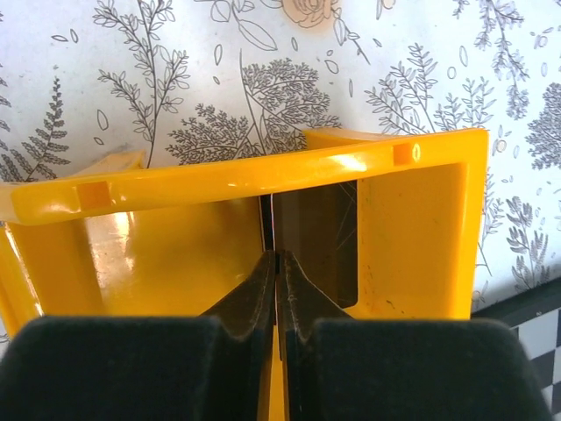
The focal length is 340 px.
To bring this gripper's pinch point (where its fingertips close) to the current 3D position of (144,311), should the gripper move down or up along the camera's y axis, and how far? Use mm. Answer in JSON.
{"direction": "down", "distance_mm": 31}

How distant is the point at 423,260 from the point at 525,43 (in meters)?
0.16

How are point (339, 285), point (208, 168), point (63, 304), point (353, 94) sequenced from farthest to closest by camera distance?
point (339, 285) > point (353, 94) > point (63, 304) > point (208, 168)

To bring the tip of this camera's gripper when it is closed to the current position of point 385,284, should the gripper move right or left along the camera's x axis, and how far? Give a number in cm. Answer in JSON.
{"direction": "right", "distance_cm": 5.5}

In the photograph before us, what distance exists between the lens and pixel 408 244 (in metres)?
0.15

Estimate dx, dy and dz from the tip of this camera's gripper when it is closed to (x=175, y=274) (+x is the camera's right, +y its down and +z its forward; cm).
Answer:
(-5.3, 1.2, 2.8)

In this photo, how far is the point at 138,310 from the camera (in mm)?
177

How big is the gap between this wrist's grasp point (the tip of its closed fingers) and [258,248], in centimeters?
3.7

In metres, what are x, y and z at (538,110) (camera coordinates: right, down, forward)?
(0.166, -0.067, 0.219)

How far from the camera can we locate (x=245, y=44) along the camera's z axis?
0.16 meters

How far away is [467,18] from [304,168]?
0.16m

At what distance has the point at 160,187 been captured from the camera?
9.0 centimetres

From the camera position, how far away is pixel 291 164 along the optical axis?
0.10 meters

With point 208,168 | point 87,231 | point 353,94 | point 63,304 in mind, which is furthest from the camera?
point 353,94

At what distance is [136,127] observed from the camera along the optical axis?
155 millimetres

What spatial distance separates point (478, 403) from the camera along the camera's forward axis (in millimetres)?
30

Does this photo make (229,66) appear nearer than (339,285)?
Yes

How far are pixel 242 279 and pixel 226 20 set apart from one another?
0.418 ft

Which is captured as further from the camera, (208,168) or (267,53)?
(267,53)

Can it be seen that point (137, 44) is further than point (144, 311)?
No

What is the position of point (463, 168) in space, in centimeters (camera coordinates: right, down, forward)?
(6.1, -1.5, 11.5)

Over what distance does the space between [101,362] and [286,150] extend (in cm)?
15.4

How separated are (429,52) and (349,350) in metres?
0.20

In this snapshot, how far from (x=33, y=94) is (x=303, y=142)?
121 millimetres

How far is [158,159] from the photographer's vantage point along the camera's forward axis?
0.16 m

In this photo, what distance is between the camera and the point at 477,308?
251mm

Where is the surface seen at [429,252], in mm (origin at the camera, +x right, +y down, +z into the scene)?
(60, 15, 137)
